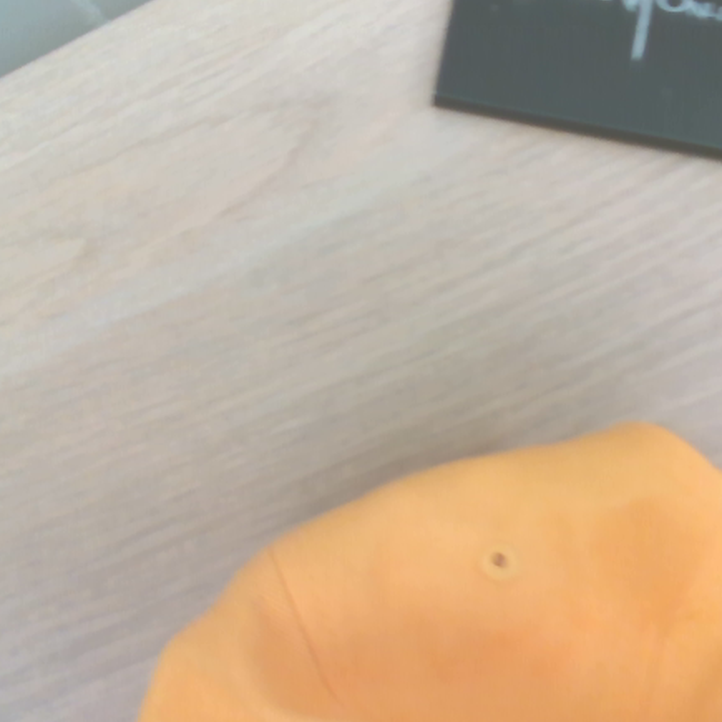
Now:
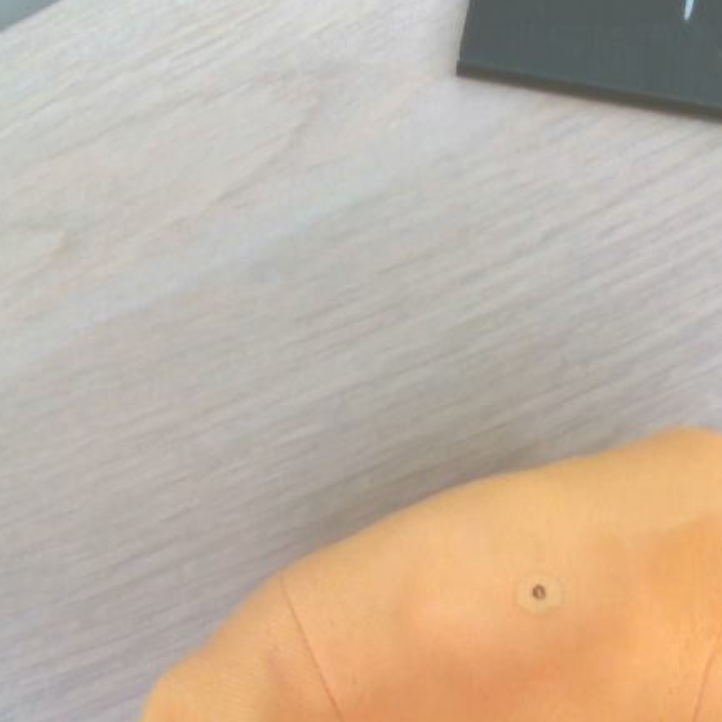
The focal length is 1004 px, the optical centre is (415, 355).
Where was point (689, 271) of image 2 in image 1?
[642, 284]
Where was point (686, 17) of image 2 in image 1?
[635, 57]
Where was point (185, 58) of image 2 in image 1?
[194, 88]
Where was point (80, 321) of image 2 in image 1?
[97, 321]
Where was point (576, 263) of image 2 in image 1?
[541, 275]
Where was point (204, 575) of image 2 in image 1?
[203, 550]
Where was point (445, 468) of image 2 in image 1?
[420, 458]
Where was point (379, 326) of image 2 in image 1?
[363, 329]
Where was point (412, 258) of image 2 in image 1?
[394, 268]
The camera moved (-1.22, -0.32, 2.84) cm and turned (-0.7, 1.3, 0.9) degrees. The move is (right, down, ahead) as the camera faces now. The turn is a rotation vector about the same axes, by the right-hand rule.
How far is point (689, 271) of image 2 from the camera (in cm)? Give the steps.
Match in image 1: (642, 284)
Lens distortion: small
Without the rotation = (642, 284) rotated by (0.7, -1.3, -0.9) degrees = (617, 269)
Parallax in x = 617 - 689 = -72 px
Pixels from centre = 617 - 415 = 202 px
Depth = (focal length * move right - pixels from centre * move ahead) / parallax = (1004 * (-1.22) - 202 * 2.84) / (-72) = (-1224.88 - 573.68) / (-72) = -1798.56 / (-72) = 25.0 cm
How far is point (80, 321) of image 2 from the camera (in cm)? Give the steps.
Match in image 1: (97, 321)
Lens distortion: small
Without the rotation = (97, 321) rotated by (0.7, -1.3, -0.9) degrees = (71, 314)
Parallax in x = 71 - 80 = -9 px, too small to triangulate
Depth by eye ~ 26.5 cm
